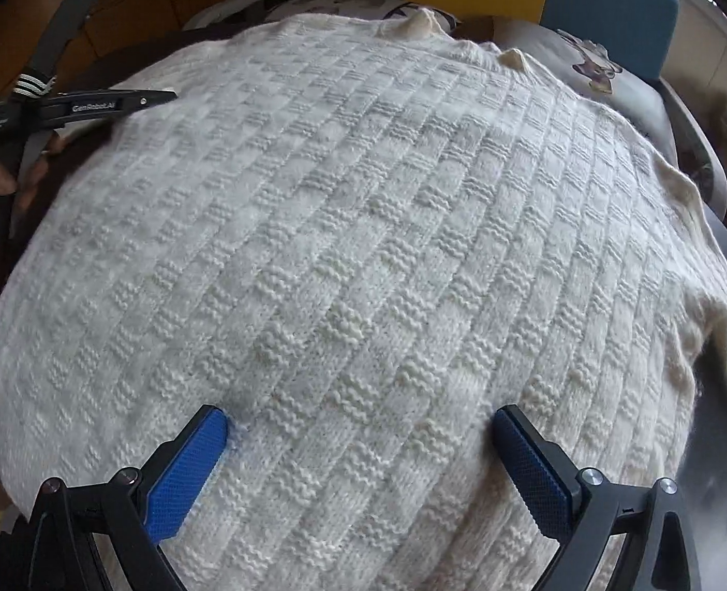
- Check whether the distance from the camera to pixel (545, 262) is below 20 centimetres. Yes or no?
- yes
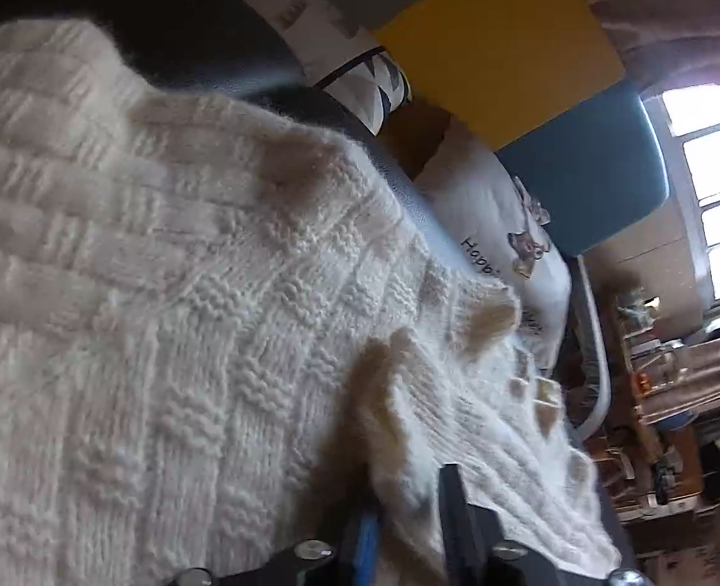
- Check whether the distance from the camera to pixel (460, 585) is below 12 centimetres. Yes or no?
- yes
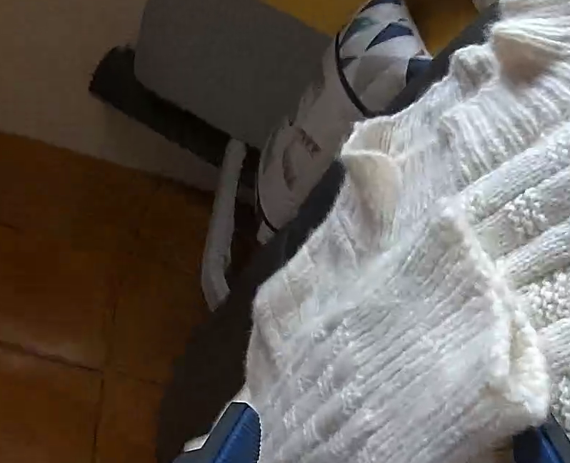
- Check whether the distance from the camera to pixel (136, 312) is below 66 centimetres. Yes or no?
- no
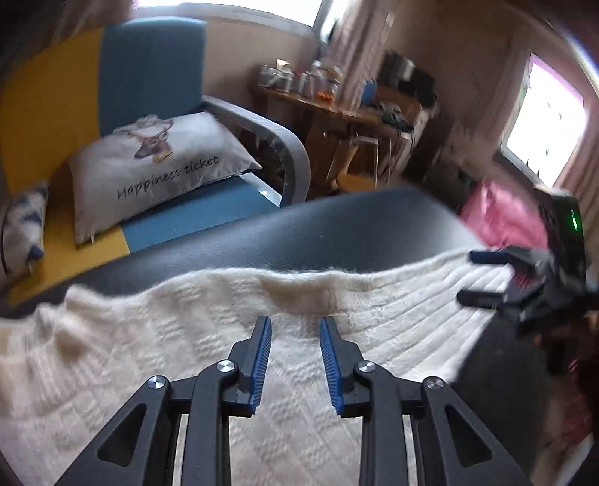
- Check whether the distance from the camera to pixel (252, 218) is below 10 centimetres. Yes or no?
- no
